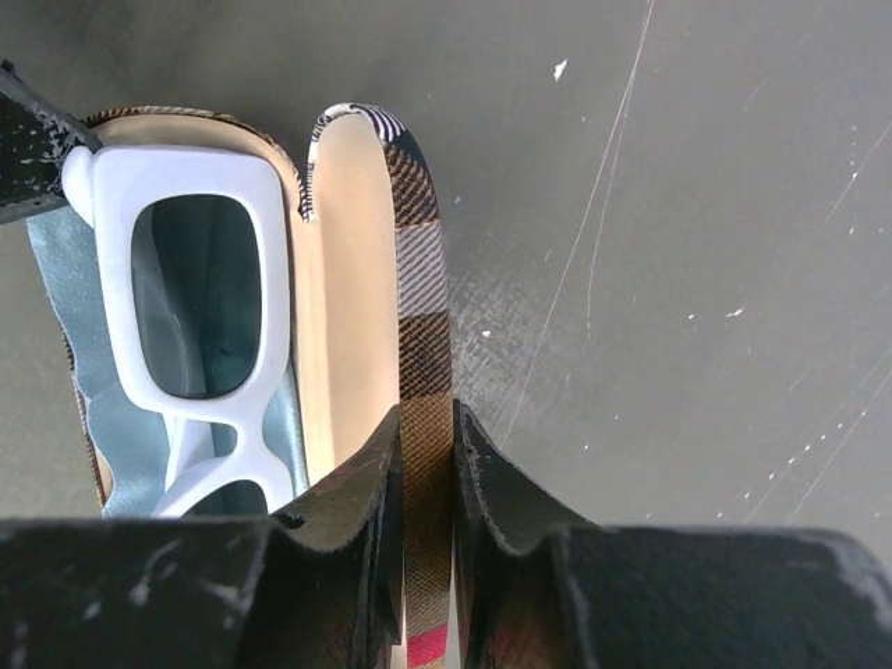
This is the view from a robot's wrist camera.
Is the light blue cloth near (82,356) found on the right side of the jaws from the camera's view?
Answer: No.
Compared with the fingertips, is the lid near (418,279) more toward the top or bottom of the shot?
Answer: The lid near (418,279) is closer to the top edge than the fingertips.
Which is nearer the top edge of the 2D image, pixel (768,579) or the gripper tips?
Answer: The gripper tips are closer to the top edge than pixel (768,579).
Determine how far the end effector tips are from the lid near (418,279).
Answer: It's 5.9 cm.
